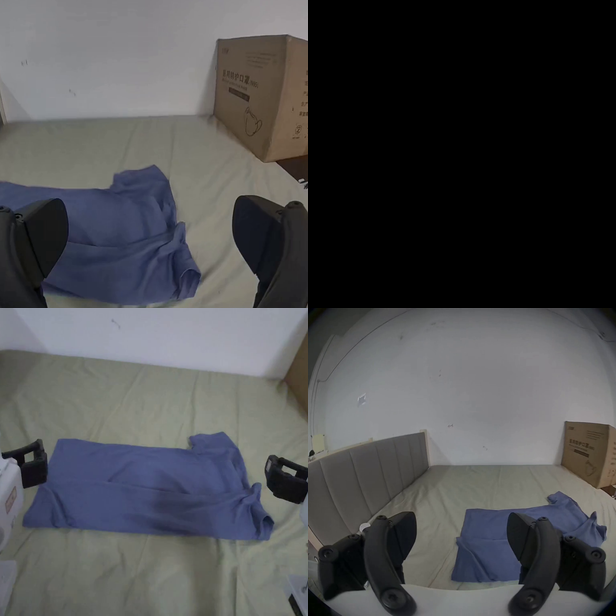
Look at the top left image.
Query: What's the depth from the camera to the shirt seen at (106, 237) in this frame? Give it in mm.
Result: 398 millimetres.
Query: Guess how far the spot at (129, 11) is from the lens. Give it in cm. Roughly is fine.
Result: 80 centimetres.
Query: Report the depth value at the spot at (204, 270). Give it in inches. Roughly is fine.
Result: 13 inches.
